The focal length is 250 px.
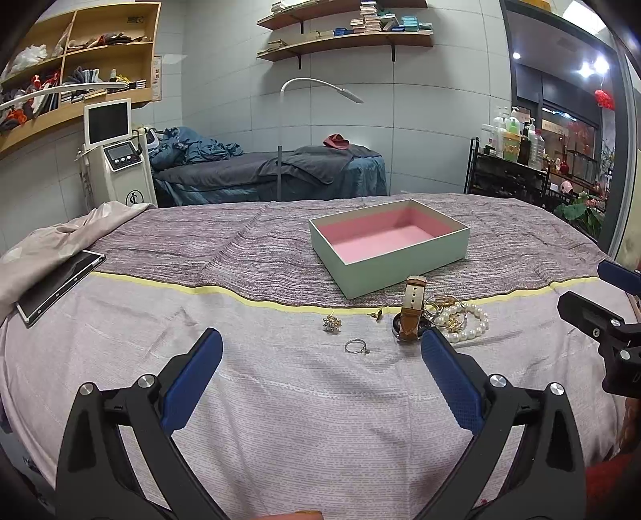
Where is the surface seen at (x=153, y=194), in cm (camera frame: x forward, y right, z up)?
(123.5, -103.1, 39.4)

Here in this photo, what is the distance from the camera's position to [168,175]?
1.477m

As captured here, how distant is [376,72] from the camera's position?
1.194 meters

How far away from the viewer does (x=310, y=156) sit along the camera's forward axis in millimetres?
1018

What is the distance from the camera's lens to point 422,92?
1.125 metres

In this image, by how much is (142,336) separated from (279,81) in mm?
1950

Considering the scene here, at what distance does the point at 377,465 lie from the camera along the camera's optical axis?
11.6 centimetres

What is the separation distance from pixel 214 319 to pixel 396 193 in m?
1.500

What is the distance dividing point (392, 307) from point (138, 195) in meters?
1.503

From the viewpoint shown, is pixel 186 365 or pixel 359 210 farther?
pixel 359 210

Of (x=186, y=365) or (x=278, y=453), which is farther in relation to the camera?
(x=278, y=453)

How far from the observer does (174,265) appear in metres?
0.343

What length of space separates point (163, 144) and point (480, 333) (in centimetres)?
218.9

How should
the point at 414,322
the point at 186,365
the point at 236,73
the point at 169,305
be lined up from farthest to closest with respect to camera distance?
the point at 236,73, the point at 169,305, the point at 414,322, the point at 186,365

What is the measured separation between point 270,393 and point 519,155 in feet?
3.752

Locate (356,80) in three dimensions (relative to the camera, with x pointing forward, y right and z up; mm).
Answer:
(1279, 239, 1151)

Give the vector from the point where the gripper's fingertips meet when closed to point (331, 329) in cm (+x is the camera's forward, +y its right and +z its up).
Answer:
(11.0, 1.2, -3.6)

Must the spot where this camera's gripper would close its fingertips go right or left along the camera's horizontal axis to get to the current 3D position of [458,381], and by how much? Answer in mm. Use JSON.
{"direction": "right", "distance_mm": 50}

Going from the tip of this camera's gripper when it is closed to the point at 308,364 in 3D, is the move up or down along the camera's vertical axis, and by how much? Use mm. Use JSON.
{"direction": "down", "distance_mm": 55}

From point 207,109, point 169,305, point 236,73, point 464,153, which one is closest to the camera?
point 169,305

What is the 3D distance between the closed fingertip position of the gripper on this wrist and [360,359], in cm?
9.4

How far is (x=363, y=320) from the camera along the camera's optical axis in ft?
0.821

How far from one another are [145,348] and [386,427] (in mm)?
237

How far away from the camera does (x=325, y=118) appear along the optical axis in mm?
1514

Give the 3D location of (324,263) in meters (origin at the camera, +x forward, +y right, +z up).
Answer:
(0.347, 0.006, -0.008)

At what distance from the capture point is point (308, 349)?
209 millimetres
